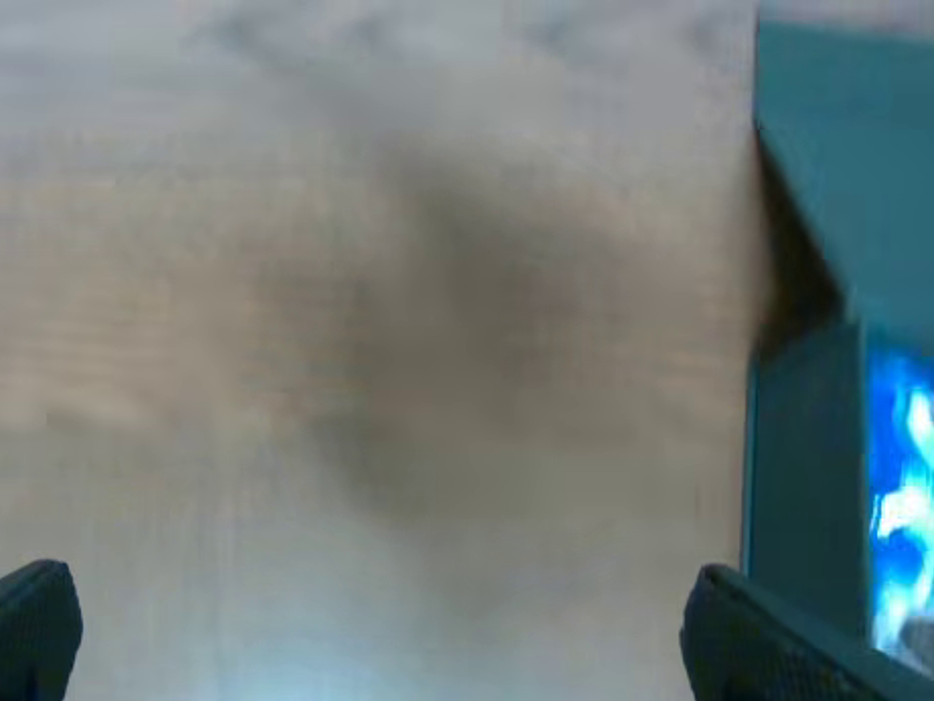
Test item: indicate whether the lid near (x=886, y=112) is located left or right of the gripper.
right
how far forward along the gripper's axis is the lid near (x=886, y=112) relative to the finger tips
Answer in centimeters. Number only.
33.5
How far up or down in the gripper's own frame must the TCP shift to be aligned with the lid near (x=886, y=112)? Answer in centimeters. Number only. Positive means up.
3.8
